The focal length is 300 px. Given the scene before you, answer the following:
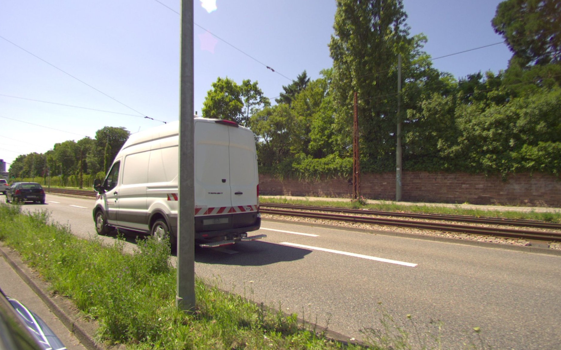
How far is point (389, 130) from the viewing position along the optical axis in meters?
21.9

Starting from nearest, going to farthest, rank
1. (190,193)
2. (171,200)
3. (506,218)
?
(190,193) < (171,200) < (506,218)

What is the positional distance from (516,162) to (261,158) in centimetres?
1794

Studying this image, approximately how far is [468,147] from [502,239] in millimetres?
13170

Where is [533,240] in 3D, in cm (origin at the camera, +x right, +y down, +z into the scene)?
(625, 158, 758)

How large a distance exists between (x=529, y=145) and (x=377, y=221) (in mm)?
12668

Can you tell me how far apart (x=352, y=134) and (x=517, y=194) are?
9855 mm

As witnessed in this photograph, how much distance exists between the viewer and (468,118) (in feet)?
63.1

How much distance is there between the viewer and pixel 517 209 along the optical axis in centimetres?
1515

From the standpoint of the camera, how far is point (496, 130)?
18.0 m

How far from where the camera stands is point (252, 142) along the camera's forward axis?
18.5 ft

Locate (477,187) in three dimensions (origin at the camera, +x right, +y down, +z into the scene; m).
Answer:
(12.16, 0.73, 18.93)

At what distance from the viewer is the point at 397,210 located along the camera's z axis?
16.1m

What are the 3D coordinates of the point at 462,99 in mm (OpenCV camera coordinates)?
(12147, -4925, 20428)

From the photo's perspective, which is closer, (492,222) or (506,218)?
(492,222)

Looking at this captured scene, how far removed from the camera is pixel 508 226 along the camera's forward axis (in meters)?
9.38

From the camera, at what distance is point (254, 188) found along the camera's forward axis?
5584mm

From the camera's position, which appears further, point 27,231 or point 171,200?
point 27,231

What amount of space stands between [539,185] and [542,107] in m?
4.15

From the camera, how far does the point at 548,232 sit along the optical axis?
8.85 meters

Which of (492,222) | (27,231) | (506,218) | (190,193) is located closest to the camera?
(190,193)

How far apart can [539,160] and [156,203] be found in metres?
19.7

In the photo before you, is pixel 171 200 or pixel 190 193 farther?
pixel 171 200
